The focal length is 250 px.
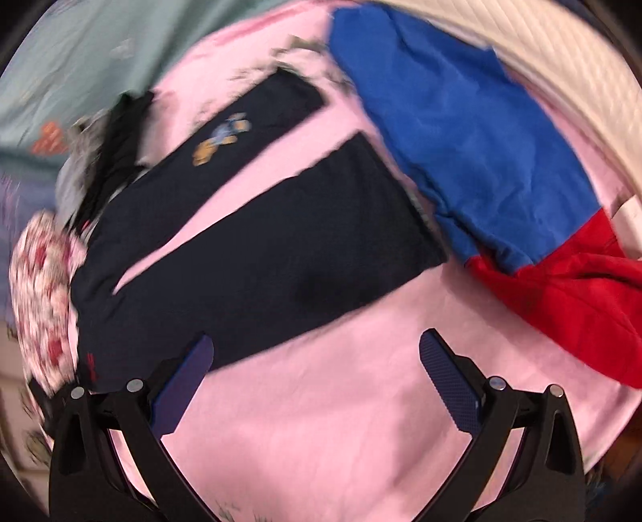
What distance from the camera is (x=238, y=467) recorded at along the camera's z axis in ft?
0.508

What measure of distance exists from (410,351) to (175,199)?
0.989 ft

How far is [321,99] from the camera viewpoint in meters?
0.219

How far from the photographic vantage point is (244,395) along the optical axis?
0.590 feet

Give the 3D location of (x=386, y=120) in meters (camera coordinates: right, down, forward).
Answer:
(0.060, -0.123, 0.184)

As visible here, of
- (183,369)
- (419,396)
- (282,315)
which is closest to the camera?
(183,369)

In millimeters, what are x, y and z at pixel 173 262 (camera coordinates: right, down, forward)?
(-164, 0, 245)

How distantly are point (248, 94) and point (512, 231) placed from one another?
33.3 centimetres

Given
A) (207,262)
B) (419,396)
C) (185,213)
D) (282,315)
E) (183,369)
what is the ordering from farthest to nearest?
1. (185,213)
2. (207,262)
3. (282,315)
4. (419,396)
5. (183,369)

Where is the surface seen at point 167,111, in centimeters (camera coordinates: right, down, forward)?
(-27.9, -28.0, 33.2)

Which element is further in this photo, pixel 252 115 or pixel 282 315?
pixel 252 115

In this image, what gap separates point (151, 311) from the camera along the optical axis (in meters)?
0.244

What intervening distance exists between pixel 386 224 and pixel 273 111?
0.188m

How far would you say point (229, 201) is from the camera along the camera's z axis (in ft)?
0.789

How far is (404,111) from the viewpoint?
7.25 inches

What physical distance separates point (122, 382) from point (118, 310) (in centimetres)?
11.1

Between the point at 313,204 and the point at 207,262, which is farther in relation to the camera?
the point at 207,262

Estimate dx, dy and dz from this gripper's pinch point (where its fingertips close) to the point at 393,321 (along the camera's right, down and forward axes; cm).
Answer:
(5.0, 0.4, 2.8)

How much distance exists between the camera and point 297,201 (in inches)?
7.85

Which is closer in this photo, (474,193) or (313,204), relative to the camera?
(474,193)

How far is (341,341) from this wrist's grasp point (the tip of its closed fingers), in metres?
0.044

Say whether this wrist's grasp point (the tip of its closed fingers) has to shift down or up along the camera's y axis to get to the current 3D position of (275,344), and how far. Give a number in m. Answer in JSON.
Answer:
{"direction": "down", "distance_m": 0.027}

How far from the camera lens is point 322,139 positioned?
0.717 feet

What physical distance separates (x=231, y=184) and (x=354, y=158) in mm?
138

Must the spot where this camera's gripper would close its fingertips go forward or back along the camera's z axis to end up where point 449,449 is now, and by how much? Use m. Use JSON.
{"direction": "back", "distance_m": 0.022}

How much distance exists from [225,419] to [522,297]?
24.7 centimetres

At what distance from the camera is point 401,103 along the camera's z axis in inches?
7.38
